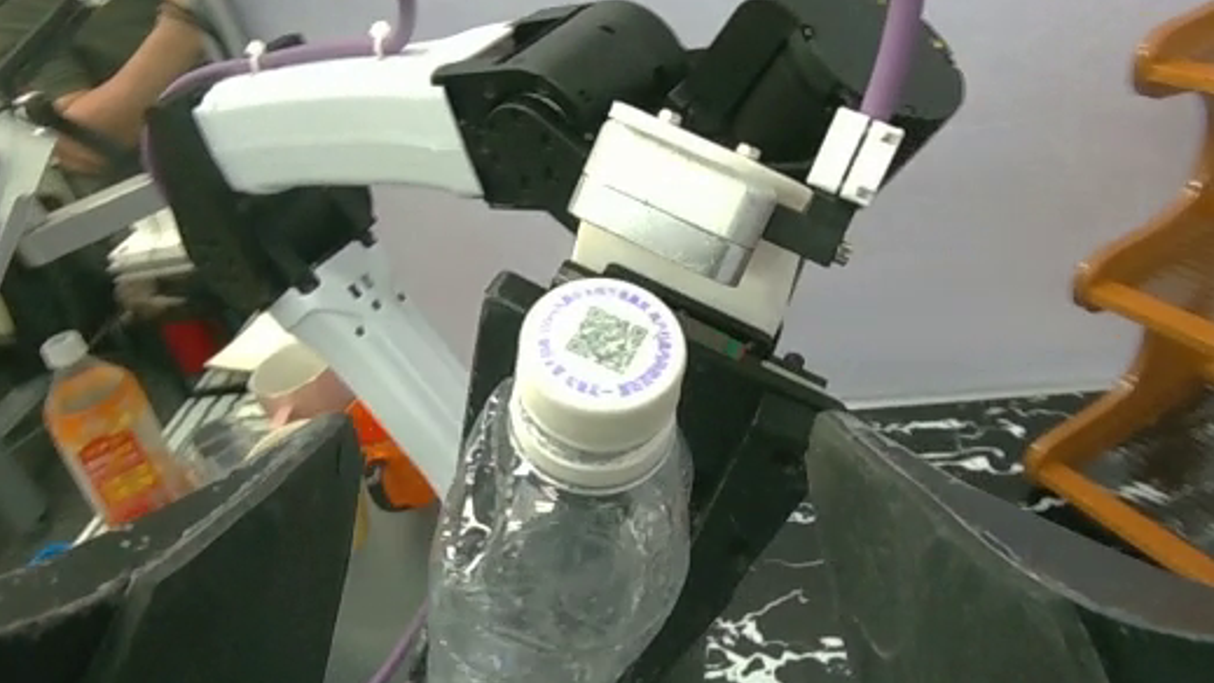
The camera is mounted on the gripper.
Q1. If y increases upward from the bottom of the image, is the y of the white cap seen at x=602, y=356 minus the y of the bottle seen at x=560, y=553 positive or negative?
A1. positive

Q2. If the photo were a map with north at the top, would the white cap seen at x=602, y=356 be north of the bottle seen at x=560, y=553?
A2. yes

